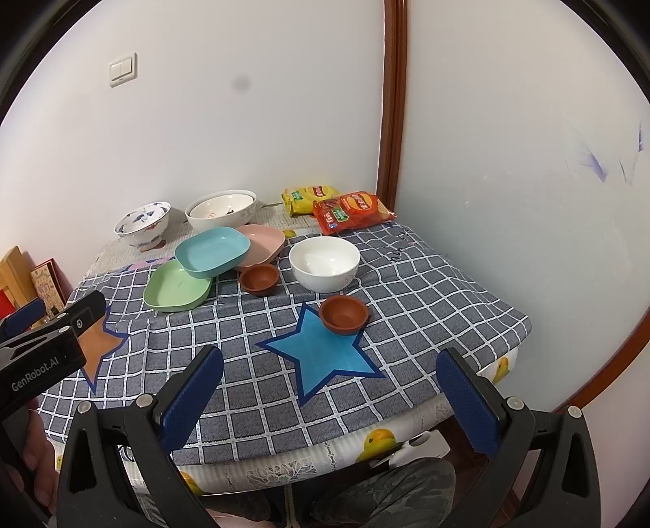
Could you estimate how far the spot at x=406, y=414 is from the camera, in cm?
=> 26.5
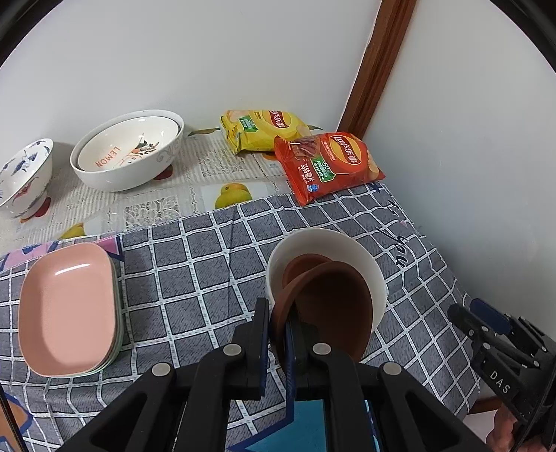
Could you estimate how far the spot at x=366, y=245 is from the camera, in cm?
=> 30.9
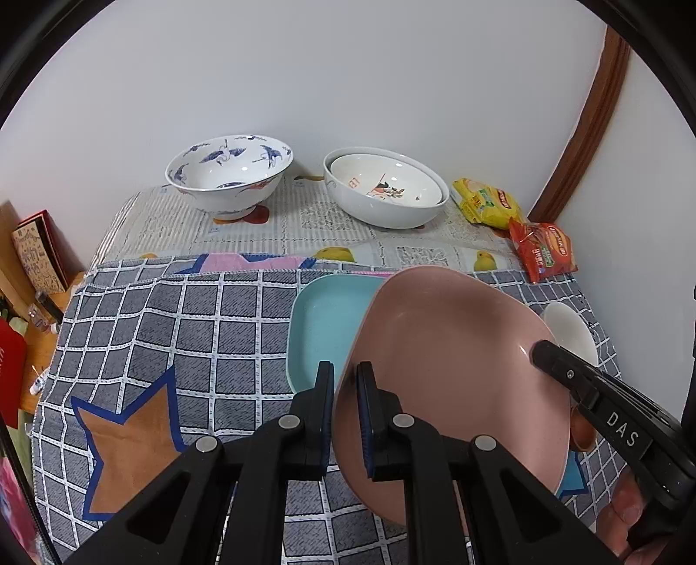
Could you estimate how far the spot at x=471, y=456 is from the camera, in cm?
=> 6.2
